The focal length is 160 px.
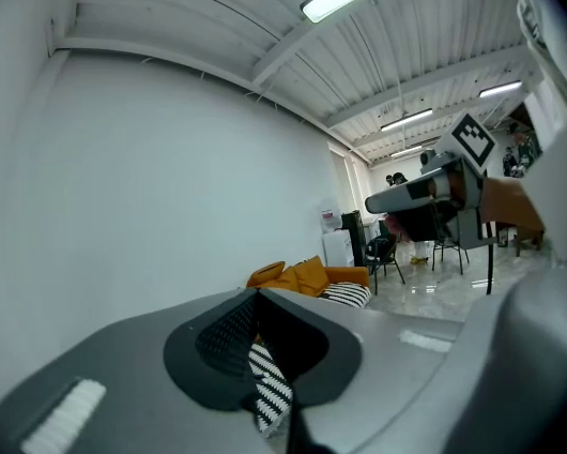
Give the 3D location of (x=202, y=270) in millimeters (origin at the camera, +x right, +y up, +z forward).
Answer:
(-556, -314, 1030)

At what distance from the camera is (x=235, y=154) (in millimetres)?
1385

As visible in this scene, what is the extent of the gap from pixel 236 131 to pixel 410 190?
5.546 feet

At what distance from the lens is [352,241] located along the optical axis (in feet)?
7.78

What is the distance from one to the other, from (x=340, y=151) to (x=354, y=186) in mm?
1226

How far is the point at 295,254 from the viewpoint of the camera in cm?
183.2

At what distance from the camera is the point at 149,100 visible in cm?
77.2

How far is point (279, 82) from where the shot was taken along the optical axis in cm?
168.6

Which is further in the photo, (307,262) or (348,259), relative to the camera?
(348,259)

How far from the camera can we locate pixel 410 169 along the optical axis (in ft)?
17.72

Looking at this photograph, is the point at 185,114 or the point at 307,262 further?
the point at 307,262

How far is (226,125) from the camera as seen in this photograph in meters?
1.34

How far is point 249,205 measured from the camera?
1434 mm

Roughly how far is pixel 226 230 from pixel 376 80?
3.12 metres

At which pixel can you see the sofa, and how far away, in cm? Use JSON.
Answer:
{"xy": [299, 276], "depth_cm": 147.1}

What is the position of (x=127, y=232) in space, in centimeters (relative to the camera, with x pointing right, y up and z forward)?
(-89.9, -5.5, 69.2)

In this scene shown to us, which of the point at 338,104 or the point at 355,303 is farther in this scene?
the point at 338,104

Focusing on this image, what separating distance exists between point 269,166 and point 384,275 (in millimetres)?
2422
